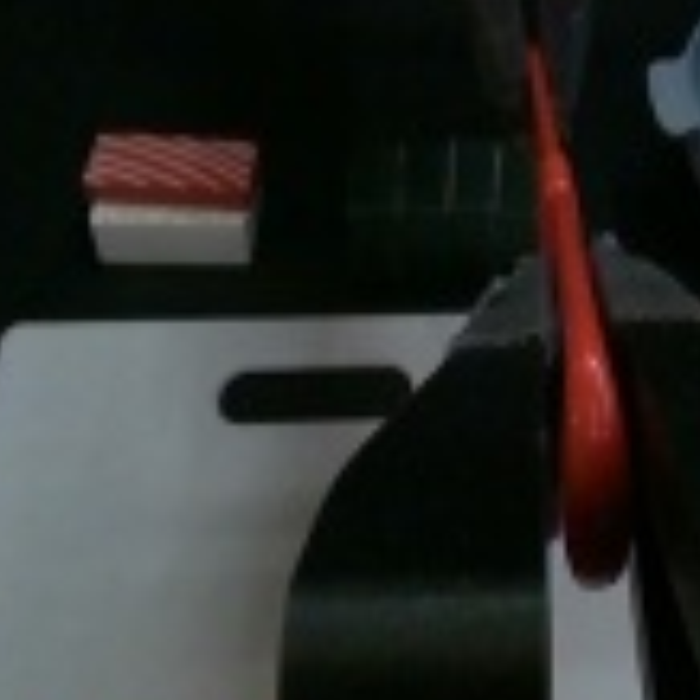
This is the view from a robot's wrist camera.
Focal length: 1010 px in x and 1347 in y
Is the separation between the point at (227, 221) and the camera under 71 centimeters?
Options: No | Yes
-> Yes
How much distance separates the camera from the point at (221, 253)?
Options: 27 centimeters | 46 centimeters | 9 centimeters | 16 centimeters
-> 46 centimeters
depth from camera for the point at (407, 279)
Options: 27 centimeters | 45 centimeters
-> 45 centimeters
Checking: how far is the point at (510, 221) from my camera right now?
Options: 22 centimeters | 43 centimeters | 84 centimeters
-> 43 centimeters
